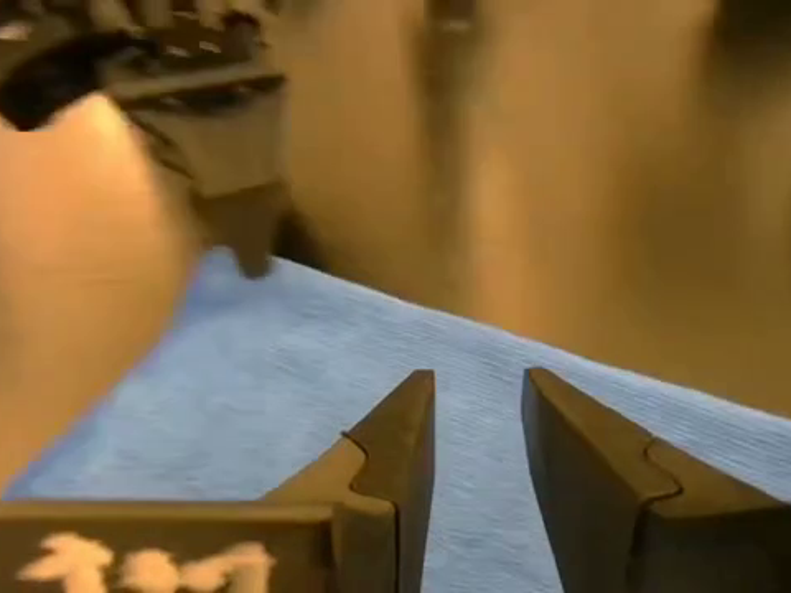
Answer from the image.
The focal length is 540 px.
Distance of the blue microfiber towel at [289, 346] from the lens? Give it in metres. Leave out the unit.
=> 0.213
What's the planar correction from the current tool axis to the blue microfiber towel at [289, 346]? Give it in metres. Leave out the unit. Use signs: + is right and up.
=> (-0.065, -0.037)
